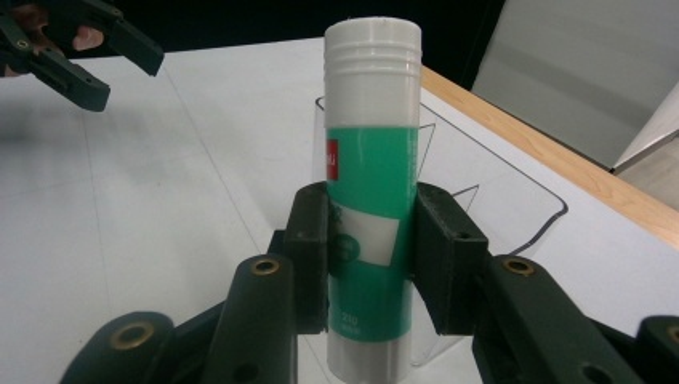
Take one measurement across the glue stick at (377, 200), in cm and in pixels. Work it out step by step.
Real size ≈ 2.1 cm
Endpoints: (332, 200), (413, 200)
Size in pixels = 413 - 332 = 81 px
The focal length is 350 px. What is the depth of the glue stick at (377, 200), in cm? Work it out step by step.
Distance = focal length * real size / size in pixels = 350 * 2.1 / 81 = 9.1 cm
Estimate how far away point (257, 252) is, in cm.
24.2
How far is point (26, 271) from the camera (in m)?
0.214
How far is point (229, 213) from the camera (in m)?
0.267
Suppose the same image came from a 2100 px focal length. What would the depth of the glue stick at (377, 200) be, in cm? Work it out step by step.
Distance = focal length * real size / size in pixels = 2100 * 2.1 / 81 = 54.4 cm
